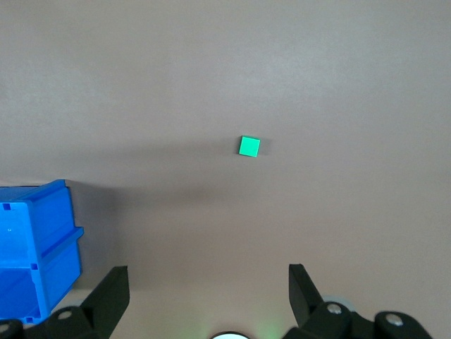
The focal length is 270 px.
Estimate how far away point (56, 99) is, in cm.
56.9
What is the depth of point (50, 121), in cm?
58.1
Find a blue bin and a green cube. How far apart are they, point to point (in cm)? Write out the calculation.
Blue bin: pixel (39, 257), depth ~ 49.5 cm
Green cube: pixel (249, 146), depth ~ 54.7 cm
Gap across the image ~ 44.1 cm
Depth gap = 54.7 - 49.5 = 5.2 cm
Straight-line distance = sqrt(gap across the image**2 + depth gap**2) = sqrt(44.1**2 + 5.2**2) = 44.4 cm
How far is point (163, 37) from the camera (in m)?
0.530
